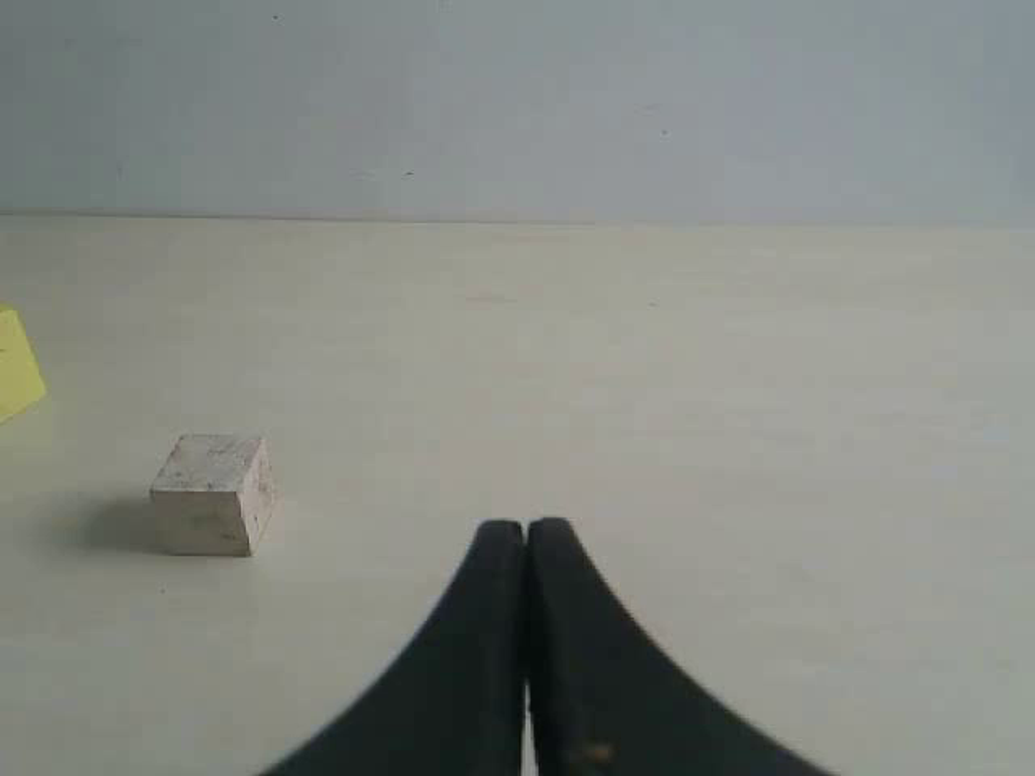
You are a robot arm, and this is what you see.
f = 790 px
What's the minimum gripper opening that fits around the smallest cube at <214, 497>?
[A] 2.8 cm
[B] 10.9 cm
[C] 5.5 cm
[C]
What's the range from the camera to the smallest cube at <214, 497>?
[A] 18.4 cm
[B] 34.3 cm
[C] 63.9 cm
[B]
